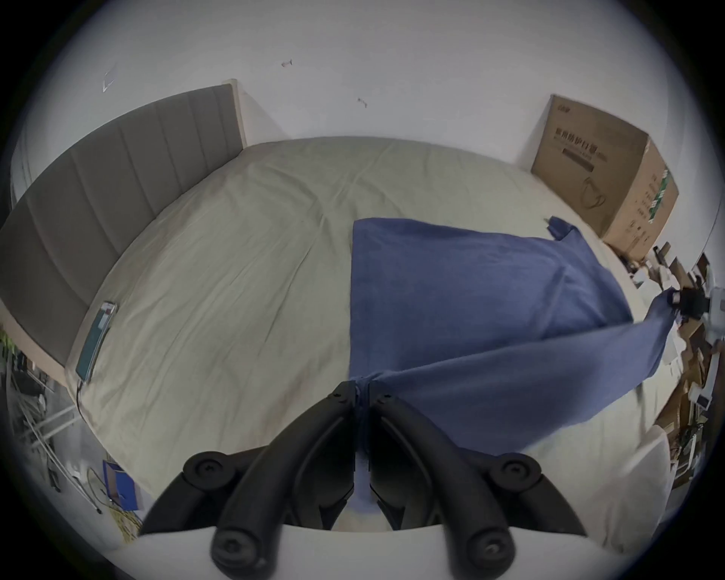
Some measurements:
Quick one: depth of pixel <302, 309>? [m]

About 0.234 m.

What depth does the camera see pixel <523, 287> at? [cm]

About 26.2 cm.

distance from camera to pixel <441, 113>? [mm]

About 709 mm.

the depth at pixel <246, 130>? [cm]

About 77.0 cm.

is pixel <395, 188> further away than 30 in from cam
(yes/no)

No.

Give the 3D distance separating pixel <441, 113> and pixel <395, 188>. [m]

About 0.699 m.

